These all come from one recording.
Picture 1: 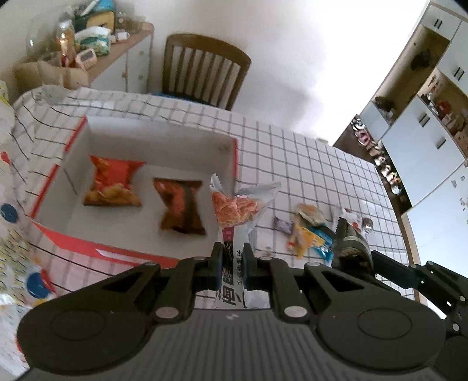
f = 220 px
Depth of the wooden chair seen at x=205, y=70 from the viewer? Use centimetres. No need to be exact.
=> It's 97 cm away.
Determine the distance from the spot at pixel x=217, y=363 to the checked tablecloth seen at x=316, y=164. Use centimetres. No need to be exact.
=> ~56 cm
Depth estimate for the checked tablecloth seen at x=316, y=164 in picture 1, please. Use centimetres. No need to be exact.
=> 54 cm.
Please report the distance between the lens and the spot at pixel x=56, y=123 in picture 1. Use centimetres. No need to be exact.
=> Depth: 38 cm.
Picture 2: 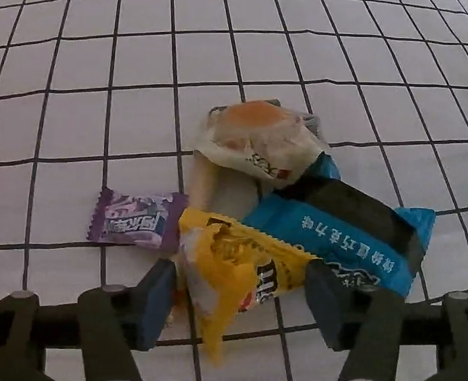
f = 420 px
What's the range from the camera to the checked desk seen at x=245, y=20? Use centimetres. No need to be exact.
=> 26 cm or so.
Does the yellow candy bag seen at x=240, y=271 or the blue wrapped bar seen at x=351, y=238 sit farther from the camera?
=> That would be the blue wrapped bar.
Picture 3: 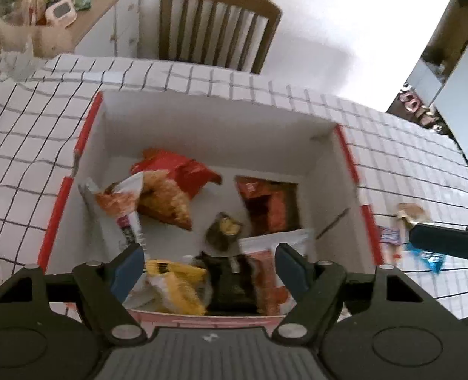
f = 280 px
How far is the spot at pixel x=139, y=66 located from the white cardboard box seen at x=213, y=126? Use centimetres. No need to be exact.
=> About 25 cm apart.
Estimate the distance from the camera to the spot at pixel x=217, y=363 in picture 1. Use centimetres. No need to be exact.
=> It's about 4 cm away.
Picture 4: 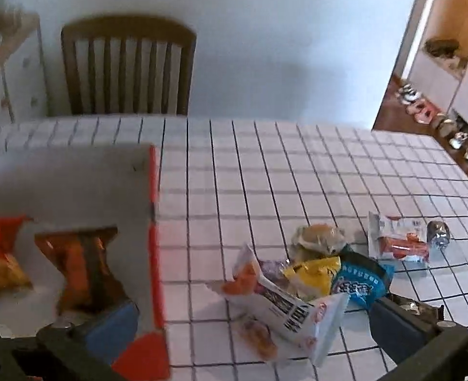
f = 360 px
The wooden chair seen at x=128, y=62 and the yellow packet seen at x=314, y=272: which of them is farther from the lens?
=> The wooden chair, it's more distant.
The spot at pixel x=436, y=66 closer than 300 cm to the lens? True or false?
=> True.
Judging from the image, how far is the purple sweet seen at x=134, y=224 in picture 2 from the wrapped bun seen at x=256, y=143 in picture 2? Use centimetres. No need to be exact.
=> That's roughly 6 cm.
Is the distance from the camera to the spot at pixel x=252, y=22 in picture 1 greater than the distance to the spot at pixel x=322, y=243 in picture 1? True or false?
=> True.
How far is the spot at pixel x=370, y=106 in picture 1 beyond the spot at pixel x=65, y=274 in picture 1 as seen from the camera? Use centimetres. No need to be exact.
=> It's 204 cm deeper.
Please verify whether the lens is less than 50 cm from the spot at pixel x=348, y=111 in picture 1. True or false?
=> False.
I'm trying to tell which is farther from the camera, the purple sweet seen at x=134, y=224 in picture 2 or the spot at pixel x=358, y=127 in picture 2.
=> The spot at pixel x=358, y=127 in picture 2 is further away.
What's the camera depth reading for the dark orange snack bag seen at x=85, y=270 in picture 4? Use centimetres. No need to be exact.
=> The camera is 29 cm from the dark orange snack bag seen at x=85, y=270 in picture 4.
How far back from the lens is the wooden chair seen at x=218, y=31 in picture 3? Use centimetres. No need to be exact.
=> Close to 94 cm.
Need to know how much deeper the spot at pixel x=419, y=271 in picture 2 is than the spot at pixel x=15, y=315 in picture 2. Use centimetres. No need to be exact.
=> by 11 cm
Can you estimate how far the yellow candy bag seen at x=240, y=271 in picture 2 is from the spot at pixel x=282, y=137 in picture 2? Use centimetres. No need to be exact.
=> Best guess: 7 cm.
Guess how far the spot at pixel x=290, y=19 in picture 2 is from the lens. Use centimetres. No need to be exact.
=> 26 cm.
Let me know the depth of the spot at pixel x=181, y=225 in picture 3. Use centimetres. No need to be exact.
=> Somewhere near 26 cm.
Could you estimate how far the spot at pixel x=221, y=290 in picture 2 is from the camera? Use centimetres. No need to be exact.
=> Around 13 cm.
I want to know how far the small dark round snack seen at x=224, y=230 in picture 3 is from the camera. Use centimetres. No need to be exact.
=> It's about 28 cm away.
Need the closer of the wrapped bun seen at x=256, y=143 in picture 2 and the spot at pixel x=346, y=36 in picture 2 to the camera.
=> The wrapped bun seen at x=256, y=143 in picture 2, by the look of it.
